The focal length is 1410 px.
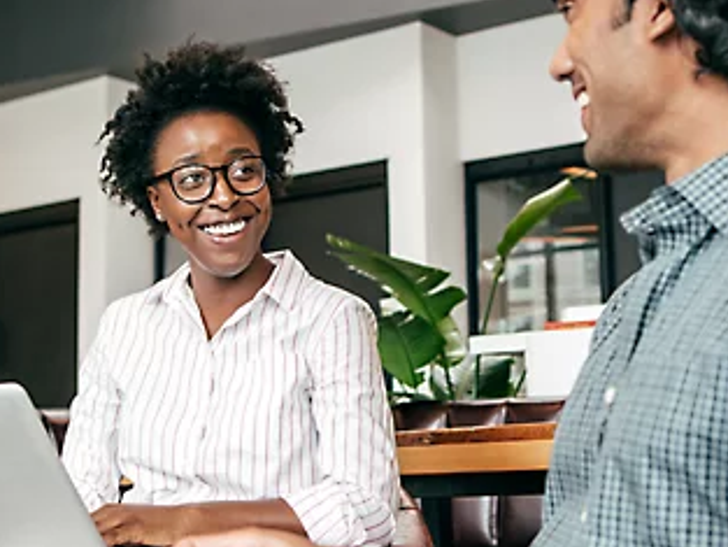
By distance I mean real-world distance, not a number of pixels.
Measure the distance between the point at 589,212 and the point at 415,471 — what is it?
4.05 m

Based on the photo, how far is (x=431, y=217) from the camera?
616 centimetres

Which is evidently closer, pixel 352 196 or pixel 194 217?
pixel 194 217

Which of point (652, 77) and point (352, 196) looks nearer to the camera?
point (652, 77)

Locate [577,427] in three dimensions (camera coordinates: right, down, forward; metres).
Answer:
(0.18, 0.13, 1.19)

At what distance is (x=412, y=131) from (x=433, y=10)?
0.56 metres

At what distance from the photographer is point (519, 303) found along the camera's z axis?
20.9 feet

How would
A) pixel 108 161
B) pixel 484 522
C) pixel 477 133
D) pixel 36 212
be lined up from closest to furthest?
pixel 108 161 → pixel 484 522 → pixel 477 133 → pixel 36 212

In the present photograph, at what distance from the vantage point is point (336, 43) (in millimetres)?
6463

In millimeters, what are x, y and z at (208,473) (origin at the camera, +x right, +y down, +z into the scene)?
(-222, 285, 2010)

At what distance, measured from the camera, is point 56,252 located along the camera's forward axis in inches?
300

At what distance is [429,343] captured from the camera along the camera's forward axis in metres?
3.84

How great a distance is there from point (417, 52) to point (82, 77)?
1.90 metres

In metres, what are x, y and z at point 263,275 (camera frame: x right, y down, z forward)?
(-0.16, 0.00, 2.19)

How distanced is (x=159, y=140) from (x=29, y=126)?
17.7ft

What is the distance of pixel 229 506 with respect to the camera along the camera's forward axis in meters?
1.88

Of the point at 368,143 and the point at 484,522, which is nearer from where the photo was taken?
the point at 484,522

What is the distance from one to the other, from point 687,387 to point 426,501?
77.8 inches

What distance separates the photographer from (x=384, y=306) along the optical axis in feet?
14.3

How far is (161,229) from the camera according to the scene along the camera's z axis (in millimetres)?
2477

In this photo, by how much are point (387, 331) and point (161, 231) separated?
1389mm

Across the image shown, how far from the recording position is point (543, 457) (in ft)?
6.88

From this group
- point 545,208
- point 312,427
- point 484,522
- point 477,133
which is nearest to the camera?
point 312,427
